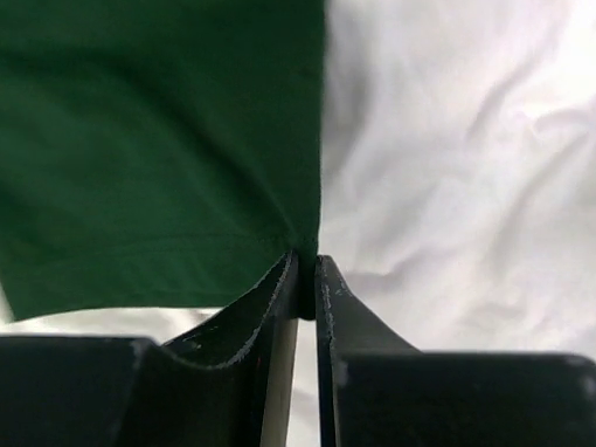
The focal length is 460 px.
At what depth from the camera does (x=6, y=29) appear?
0.20 metres

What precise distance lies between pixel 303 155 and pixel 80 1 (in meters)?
0.12

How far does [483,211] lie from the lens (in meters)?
0.28

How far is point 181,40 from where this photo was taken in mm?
214

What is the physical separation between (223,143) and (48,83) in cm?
8.2

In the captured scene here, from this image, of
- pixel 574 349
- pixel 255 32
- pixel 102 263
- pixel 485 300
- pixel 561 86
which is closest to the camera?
pixel 255 32

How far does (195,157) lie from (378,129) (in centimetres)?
10.0

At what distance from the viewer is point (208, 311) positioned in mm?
254

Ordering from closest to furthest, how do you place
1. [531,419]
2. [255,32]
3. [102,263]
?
[531,419] → [255,32] → [102,263]

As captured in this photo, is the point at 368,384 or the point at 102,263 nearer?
the point at 368,384

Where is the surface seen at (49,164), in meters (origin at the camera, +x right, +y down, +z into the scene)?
(-0.117, -0.028, 0.221)

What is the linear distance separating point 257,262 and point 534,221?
0.18 metres

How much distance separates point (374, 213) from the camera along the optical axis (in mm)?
266

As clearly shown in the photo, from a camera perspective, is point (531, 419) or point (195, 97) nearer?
point (531, 419)

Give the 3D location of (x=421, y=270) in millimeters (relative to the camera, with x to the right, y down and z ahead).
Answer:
(77, 30, 283)

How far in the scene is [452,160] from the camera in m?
0.27

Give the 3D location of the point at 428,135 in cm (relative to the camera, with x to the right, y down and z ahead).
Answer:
(7.5, -5.1, 25.7)

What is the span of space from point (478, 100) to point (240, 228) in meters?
0.15

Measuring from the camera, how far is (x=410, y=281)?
0.28 m

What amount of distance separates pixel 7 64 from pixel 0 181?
0.05 m

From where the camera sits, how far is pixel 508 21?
0.804 feet

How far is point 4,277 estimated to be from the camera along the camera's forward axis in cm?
23.5
